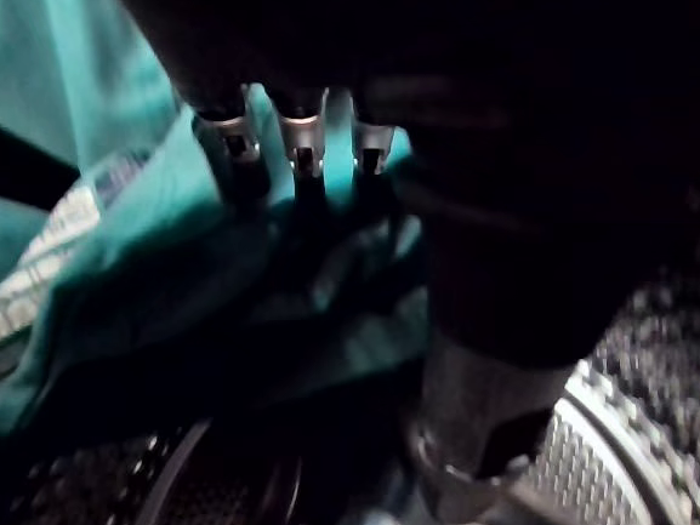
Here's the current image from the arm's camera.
distance from camera to point (x=427, y=237) in millimeters?

Point (x=427, y=237) lies at roughly 69 mm from the camera.

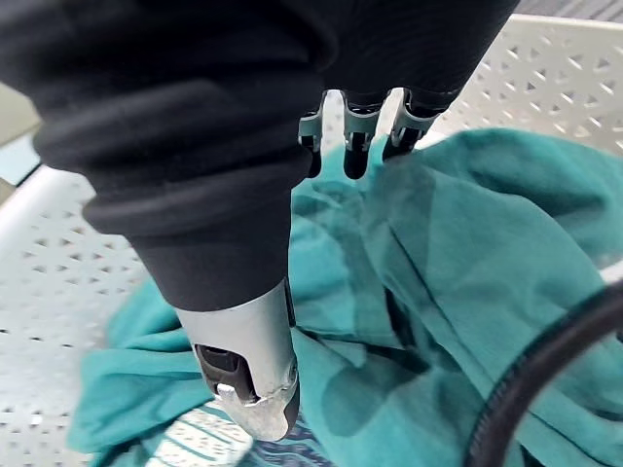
distance from camera to point (x=421, y=32) in millimeters?

Point (x=421, y=32) lies at roughly 62 mm from the camera.

